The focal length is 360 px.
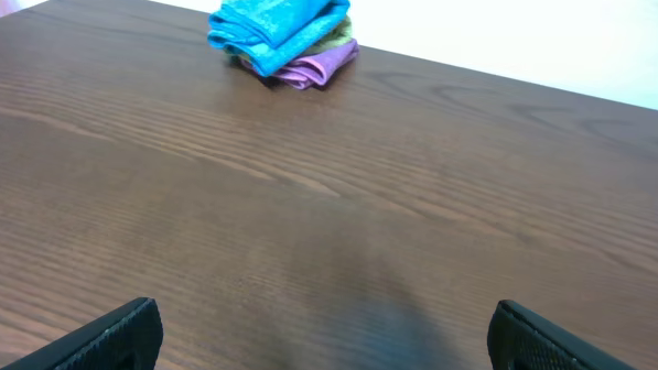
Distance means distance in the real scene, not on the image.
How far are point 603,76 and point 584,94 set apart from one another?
3.3cm

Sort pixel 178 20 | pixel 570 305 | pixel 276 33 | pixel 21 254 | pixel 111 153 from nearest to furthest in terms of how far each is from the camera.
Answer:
pixel 21 254
pixel 570 305
pixel 111 153
pixel 276 33
pixel 178 20

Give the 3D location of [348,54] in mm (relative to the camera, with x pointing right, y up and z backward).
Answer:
(27, 180, -497)

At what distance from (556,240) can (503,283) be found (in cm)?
8.4

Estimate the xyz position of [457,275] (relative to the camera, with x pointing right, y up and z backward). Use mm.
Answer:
(101, -71, -280)

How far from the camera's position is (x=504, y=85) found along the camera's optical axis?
1.794ft

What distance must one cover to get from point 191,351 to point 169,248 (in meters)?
0.082

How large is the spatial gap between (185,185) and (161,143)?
6.6cm

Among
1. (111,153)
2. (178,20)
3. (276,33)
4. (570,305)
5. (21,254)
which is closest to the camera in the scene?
(21,254)

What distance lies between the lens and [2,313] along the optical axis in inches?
8.38

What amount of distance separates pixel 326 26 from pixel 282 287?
0.330 meters

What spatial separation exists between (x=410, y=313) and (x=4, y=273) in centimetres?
27.6

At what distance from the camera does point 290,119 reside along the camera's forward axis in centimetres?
40.5

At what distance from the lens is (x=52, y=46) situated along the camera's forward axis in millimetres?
452

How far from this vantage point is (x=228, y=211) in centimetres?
29.5

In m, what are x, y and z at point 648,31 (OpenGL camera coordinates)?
(0.451, 0.217, -0.514)

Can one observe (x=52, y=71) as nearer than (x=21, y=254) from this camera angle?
No

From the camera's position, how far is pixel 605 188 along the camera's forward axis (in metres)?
0.391

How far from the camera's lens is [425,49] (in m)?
0.587

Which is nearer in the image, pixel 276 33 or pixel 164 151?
pixel 164 151

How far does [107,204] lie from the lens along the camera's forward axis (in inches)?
11.16

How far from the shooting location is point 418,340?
0.779 feet

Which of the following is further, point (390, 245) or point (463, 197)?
point (463, 197)
